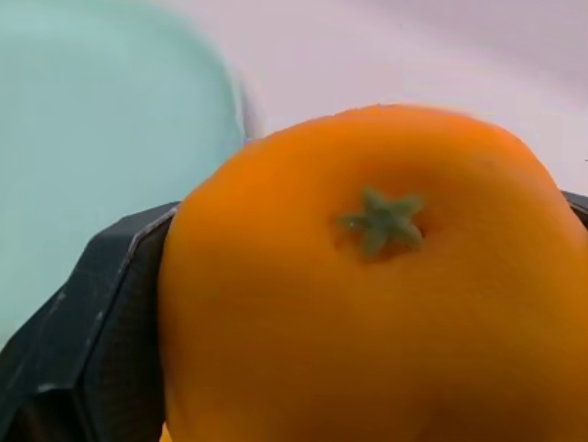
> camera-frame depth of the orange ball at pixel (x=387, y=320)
The orange ball at pixel (x=387, y=320) sits about 6.5 centimeters away.
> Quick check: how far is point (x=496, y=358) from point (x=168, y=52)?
Around 21.5 centimeters.
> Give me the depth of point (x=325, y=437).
I'd estimate 6.5 centimeters.
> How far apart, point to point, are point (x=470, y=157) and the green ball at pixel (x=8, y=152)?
No green ball in view, so I can't say.
